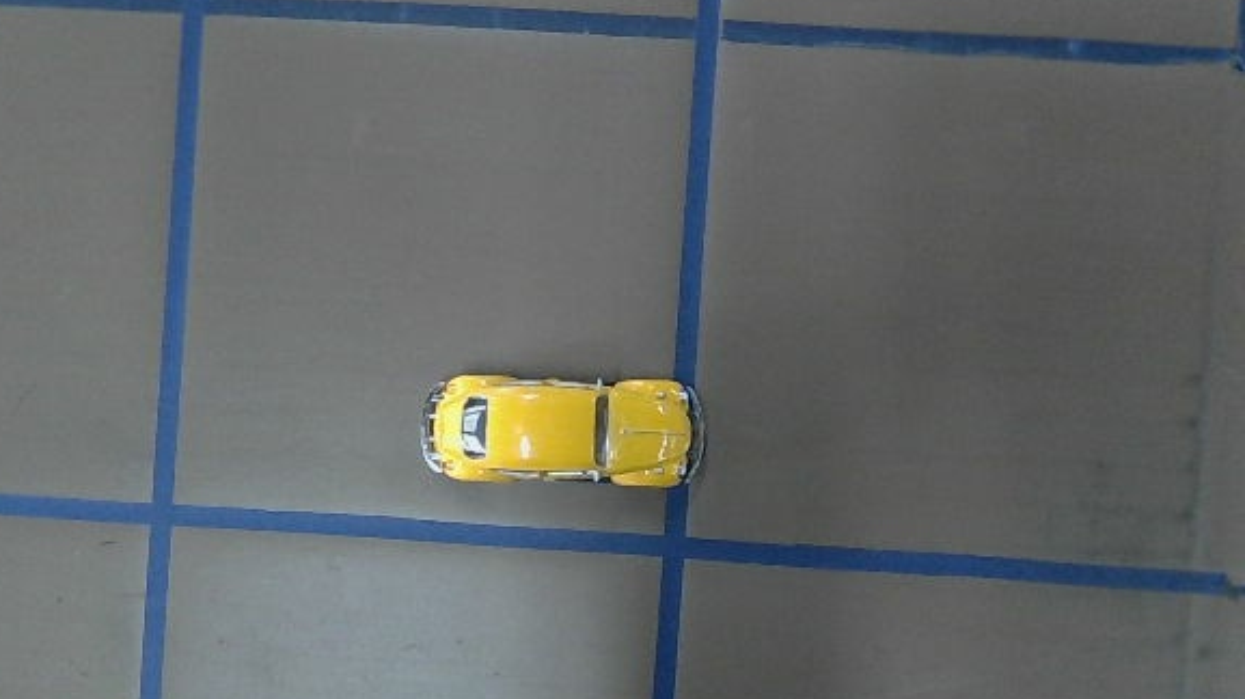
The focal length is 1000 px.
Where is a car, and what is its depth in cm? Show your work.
Location: (490, 428)
Edges: (421, 427), (701, 434)
Apparent span = sqrt((701 - 421)**2 + (434 - 427)**2) = 280 px
Actual span ~ 12.8 cm
Depth = focal length * actual span / apparent span = 1000 * 12.8 / 280 = 45.7 cm
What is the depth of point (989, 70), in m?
0.458
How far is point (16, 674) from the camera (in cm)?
47.6
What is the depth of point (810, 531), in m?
0.463
